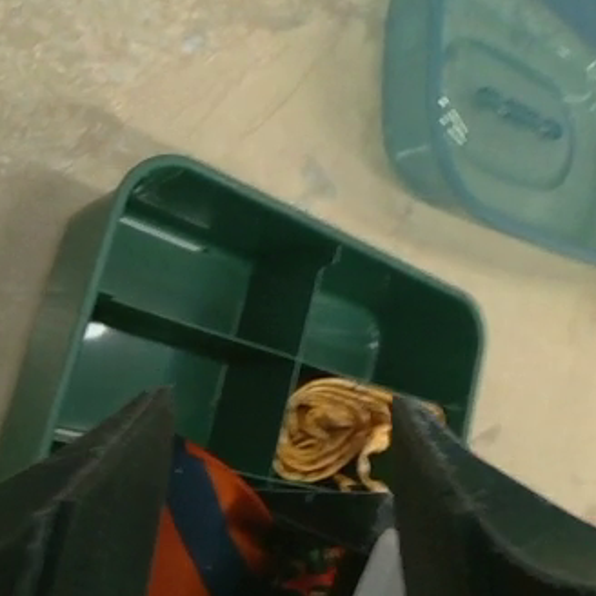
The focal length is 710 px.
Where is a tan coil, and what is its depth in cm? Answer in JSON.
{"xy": [331, 427], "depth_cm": 37.3}
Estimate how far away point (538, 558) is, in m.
0.068
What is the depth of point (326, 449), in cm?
36.9
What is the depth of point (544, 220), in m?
0.601
